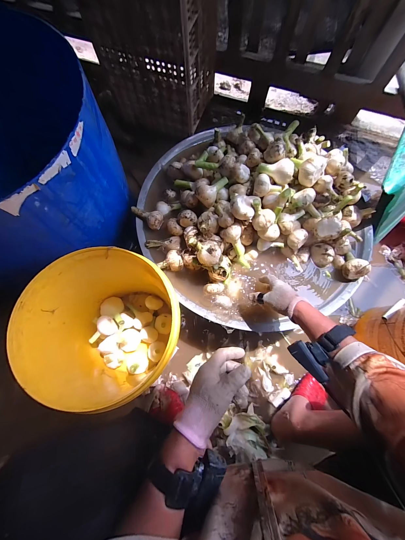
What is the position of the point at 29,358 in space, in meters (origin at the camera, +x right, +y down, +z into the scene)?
(-0.335, 0.173, 0.416)

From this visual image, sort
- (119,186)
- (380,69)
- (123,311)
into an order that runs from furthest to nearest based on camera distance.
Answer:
1. (380,69)
2. (123,311)
3. (119,186)

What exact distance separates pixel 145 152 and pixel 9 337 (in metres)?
0.940

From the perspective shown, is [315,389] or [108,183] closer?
[108,183]

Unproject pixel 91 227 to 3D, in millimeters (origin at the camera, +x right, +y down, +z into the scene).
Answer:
(-262, -100, 506)

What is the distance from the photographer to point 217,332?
2.278 feet

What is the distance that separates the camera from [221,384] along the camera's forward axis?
30.2 cm

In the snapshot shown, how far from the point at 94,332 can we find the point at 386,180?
887mm

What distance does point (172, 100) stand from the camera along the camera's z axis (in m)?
0.824

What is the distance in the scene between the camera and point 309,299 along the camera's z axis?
0.571 meters

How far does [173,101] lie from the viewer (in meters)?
0.825

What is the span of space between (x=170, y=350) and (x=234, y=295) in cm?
23.0

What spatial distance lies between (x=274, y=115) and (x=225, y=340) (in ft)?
3.487

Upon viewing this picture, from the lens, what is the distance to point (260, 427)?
0.592m

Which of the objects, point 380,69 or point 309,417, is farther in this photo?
point 380,69

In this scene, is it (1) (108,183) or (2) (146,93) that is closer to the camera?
(1) (108,183)

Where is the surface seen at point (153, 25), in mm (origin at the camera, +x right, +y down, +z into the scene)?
(-139, -694, 609)

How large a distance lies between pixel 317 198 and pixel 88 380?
2.537 feet

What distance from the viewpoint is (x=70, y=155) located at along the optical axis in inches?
14.69

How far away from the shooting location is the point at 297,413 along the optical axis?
551 millimetres

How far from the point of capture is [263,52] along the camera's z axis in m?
0.878

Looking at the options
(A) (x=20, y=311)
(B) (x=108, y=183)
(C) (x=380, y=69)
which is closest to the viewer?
(A) (x=20, y=311)

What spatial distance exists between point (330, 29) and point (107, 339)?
4.251ft
